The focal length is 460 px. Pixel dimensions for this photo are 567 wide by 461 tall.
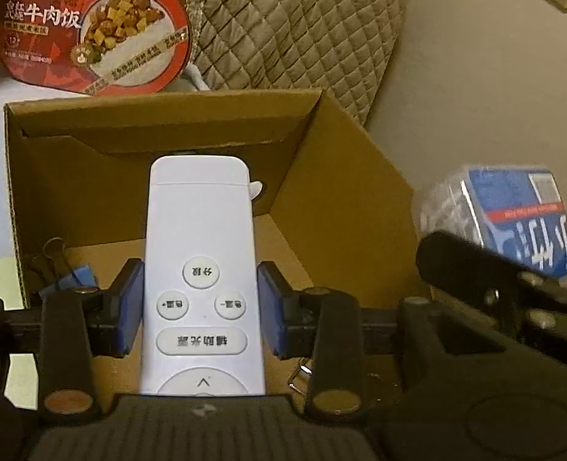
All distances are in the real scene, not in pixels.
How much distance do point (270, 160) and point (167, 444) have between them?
0.292 m

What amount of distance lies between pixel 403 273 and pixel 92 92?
13.44 inches

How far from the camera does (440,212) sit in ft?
0.512

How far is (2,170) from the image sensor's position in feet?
1.054

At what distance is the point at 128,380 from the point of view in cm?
26.2

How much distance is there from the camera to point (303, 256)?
1.215 feet

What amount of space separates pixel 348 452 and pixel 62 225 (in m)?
0.274

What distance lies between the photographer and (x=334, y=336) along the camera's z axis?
0.291 feet

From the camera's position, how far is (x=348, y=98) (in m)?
0.748

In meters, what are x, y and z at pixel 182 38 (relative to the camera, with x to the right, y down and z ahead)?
(-0.095, -0.184, 0.406)

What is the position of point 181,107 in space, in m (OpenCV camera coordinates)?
(-0.058, -0.071, 0.252)

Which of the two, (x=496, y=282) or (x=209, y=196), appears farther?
(x=209, y=196)

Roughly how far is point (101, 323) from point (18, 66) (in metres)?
0.403

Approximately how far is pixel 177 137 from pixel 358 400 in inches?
9.04

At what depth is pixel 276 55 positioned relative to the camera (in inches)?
23.62

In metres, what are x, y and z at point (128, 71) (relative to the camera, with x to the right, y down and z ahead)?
(-0.151, -0.155, 0.413)

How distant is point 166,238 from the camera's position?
153 millimetres

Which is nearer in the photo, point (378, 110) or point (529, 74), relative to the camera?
point (529, 74)

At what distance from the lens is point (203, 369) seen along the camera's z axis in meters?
0.131

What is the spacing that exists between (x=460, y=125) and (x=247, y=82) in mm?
398

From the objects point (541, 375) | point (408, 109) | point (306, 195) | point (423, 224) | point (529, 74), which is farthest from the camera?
point (408, 109)

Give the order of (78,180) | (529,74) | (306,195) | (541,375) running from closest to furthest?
1. (541,375)
2. (78,180)
3. (306,195)
4. (529,74)

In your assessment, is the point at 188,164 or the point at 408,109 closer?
the point at 188,164
